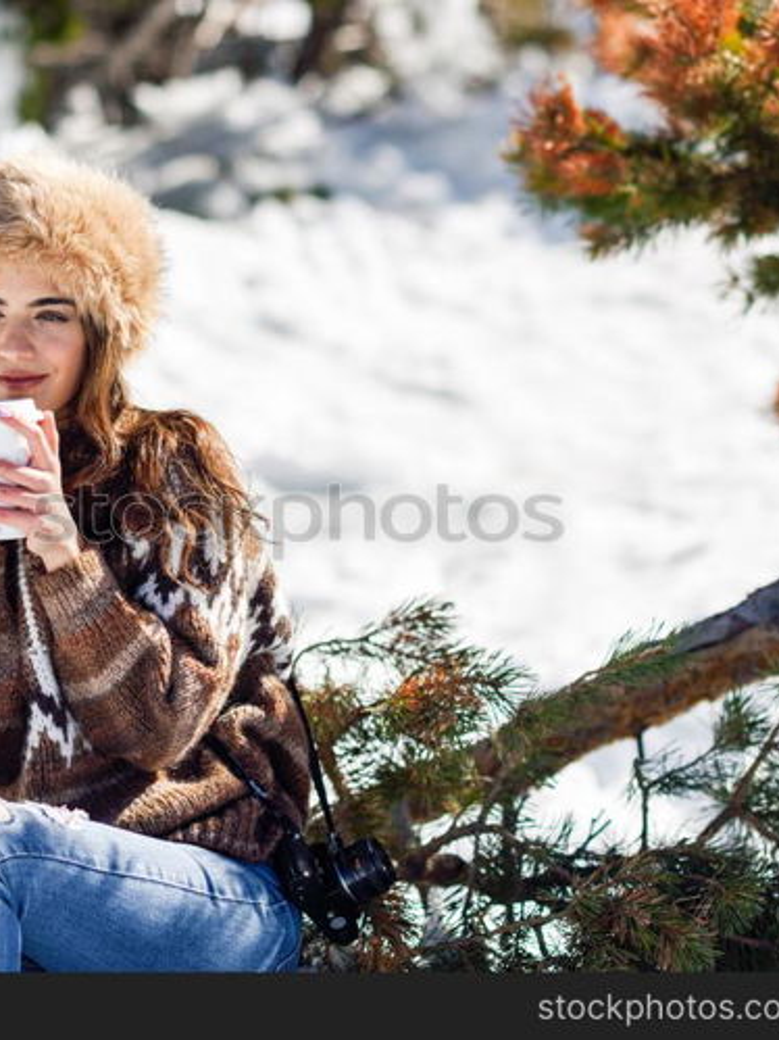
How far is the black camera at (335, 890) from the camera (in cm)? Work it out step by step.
Edges: (276, 876), (396, 876)
Real span ≈ 17.3 cm
Apparent span = 396 - 276 = 120 px
Focal length ≈ 3250 px
Depth = focal length × real span / apparent span = 3250 × 17.3 / 120 = 468.5 cm
